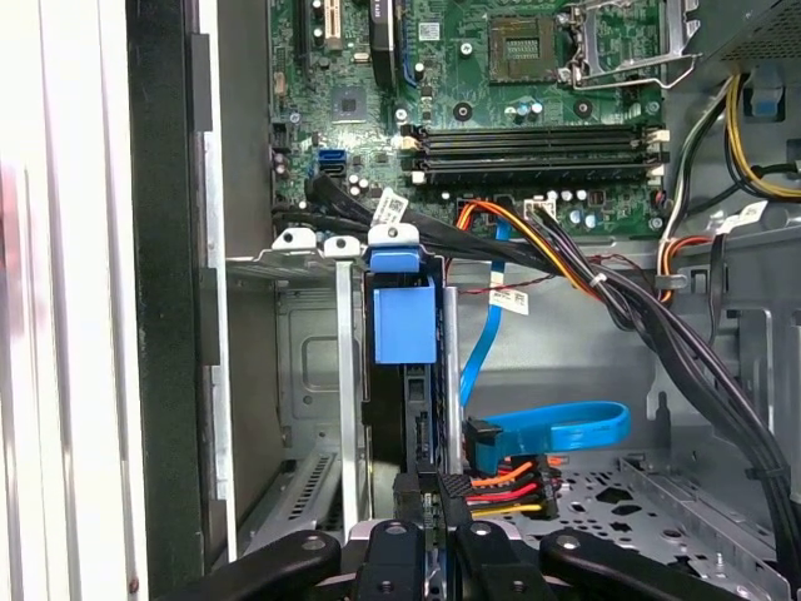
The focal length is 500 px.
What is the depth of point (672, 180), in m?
0.314
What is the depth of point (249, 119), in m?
0.264
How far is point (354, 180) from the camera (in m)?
0.308
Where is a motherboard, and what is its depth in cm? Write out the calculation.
Position in the image: (438, 100)
Edges: (272, 118), (661, 118)
Apparent size = 661 − 272 = 389 px
Actual size ≈ 24.4 cm
Distance from the camera = focal length × actual size / apparent size = 500 × 24.4 / 389 = 31.4 cm
